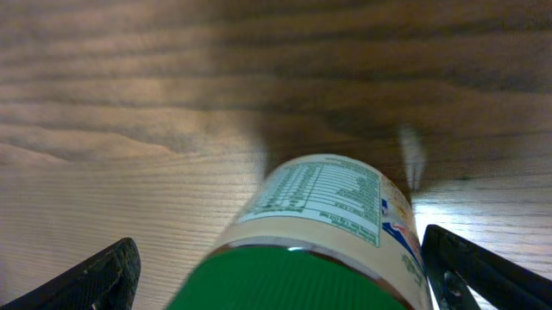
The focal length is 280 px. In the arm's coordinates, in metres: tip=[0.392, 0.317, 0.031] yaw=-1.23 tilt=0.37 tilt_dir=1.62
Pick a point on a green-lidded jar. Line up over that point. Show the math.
Green-lidded jar: pixel (316, 249)
Where the gripper would land: (301, 206)
Error right in the picture ≈ 0.018 m
Error up in the picture ≈ 0.023 m (measured in the arm's xy plane; from this camera angle, the point appears below the landing spot)
Picture right, in the arm's axes = (cos(yaw), sin(yaw)) = (cos(-1.23), sin(-1.23)) = (0.334, -0.942)
Picture up, in the arm's axes = (-sin(yaw), cos(yaw)) = (0.942, 0.334)
Move = error right × picture right + error up × picture up = 0.018 × (0.334, -0.942) + 0.023 × (0.942, 0.334) = (0.028, -0.009) m
Target = tip + move = (0.392, 0.317) + (0.028, -0.009) = (0.420, 0.308) m
Distance to move = √(0.028² + (-0.009)²) = 0.029 m
Lined up to begin with (within 0.02 m)? 0.029 ≥ 0.02, so no
